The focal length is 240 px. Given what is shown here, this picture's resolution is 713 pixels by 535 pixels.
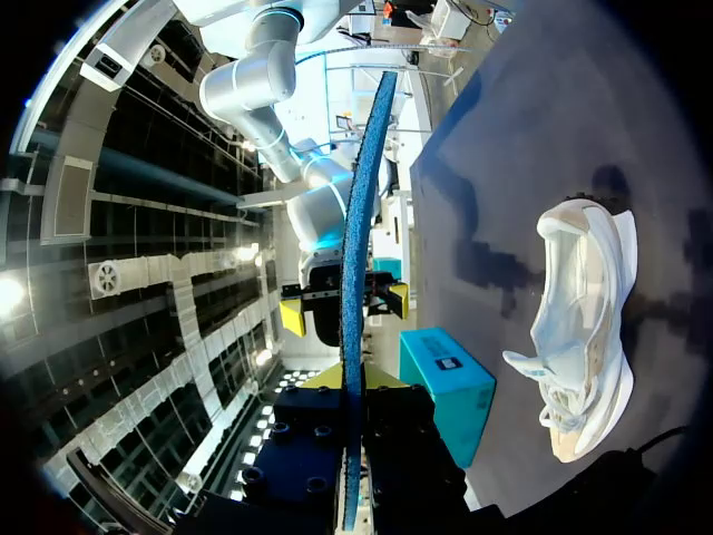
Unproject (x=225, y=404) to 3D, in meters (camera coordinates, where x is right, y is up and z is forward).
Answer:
(-3.904, -3.960, 5.553)

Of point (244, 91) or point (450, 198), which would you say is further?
point (450, 198)

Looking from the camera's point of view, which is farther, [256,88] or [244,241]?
[244,241]

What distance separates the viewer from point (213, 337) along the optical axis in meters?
5.43

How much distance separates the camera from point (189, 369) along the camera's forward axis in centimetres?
427.5

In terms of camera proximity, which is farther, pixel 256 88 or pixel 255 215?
pixel 255 215

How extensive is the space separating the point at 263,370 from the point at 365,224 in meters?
9.36

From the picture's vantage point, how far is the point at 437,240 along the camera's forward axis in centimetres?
73.5

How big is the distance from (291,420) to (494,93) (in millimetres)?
527

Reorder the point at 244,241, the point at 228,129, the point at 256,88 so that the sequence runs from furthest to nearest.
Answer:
the point at 244,241 → the point at 228,129 → the point at 256,88

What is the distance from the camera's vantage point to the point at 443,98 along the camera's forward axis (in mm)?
1845

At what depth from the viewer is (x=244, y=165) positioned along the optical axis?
267.12 inches

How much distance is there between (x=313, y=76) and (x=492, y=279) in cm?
204.4

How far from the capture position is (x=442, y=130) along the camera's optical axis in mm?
562

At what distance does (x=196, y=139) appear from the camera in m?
4.43

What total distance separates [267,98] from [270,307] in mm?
8519

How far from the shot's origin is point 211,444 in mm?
4136

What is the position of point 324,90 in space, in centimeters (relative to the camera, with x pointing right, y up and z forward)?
(-24.7, 150.7, 151.2)

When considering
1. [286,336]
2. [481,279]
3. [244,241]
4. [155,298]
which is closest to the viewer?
[481,279]

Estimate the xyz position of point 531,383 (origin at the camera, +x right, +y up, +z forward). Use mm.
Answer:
(286, -179, 268)

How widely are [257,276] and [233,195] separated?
3.09m

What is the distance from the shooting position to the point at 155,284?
3836 mm

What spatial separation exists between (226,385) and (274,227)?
5.41 m
